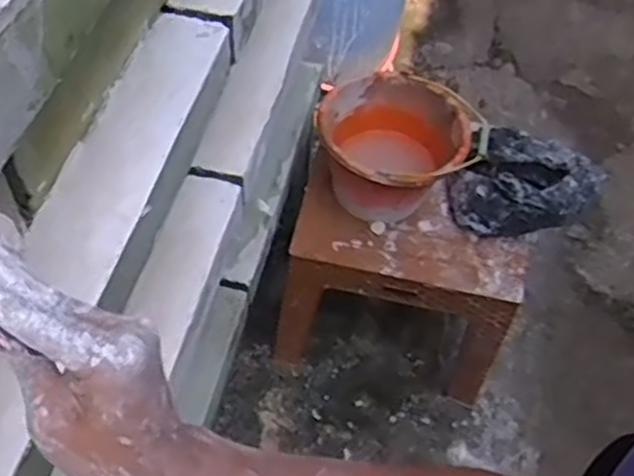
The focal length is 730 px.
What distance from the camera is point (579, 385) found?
1750 millimetres

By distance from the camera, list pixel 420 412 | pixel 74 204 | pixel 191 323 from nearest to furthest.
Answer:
pixel 74 204 < pixel 191 323 < pixel 420 412

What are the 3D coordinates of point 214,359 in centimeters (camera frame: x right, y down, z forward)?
(-17.0, 20.1, 119.9)

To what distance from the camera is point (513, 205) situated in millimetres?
1380

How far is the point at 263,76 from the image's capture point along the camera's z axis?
1303 millimetres

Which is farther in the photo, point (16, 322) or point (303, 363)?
point (303, 363)

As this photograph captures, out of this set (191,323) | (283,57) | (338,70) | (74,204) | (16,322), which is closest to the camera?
(16,322)

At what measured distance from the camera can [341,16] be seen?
1952mm

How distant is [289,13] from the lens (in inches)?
51.87

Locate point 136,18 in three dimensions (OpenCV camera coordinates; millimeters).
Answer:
(-193, -234, 771)

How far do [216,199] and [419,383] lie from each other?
0.90m

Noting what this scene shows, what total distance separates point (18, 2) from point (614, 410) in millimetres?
1659

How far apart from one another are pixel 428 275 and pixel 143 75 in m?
0.77

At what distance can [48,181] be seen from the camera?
65.5 centimetres

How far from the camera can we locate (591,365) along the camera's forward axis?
69.64 inches

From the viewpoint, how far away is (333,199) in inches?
57.50

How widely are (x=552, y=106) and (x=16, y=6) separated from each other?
6.955 feet

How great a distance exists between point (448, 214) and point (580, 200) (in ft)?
0.82

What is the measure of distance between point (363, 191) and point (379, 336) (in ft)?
1.61

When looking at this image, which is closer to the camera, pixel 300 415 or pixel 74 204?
pixel 74 204

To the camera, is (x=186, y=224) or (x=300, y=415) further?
(x=300, y=415)

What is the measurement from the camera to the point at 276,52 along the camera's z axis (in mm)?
1311

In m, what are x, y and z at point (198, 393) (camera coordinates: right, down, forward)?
(-0.187, 0.245, 1.146)
